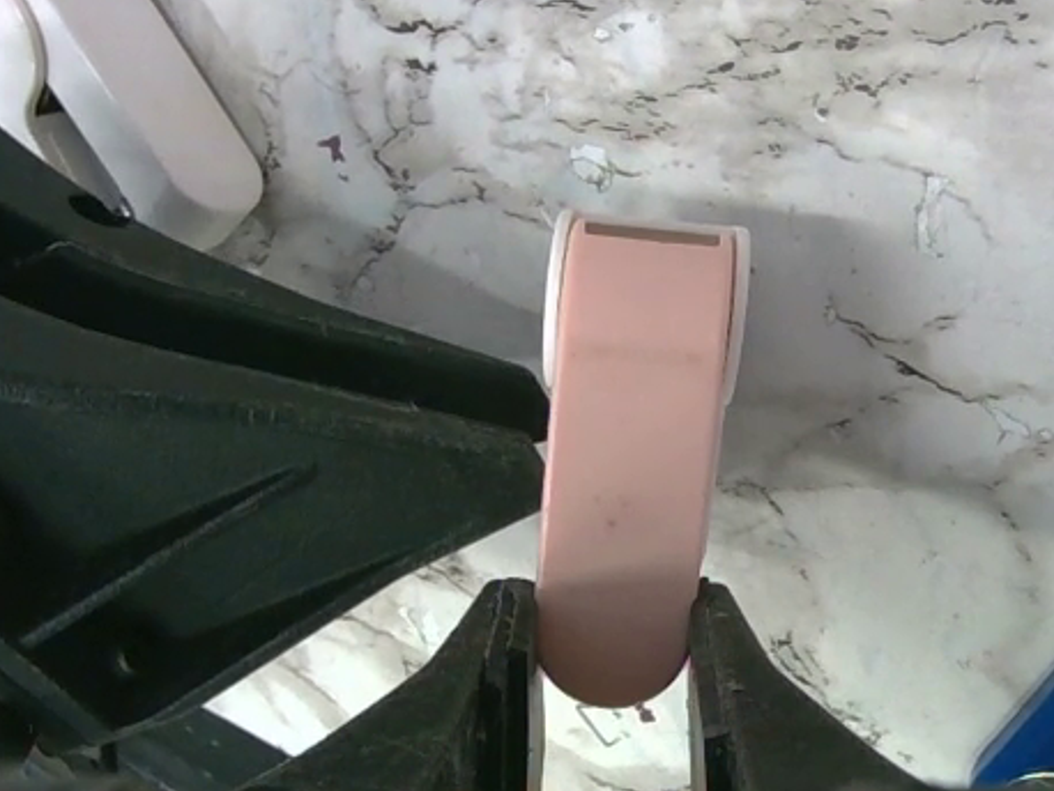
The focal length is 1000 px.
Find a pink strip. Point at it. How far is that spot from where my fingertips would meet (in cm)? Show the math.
Where the fingertips would meet: at (619, 599), depth ≈ 14.9 cm
Pink strip: at (645, 277), depth ≈ 12.7 cm
Ahead = object depth - fingertip depth = 12.7 - 14.9 = -2.2 cm
Right of the fingertips ≈ 0.4 cm
Down from the fingertips ≈ -4.4 cm
Distance = √(ahead² + right² + down²) = √((-2.2)² + 0.4² + (-4.4)²) = 4.9 cm
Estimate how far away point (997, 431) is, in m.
0.155
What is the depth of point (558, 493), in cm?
13.0
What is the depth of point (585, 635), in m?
0.134
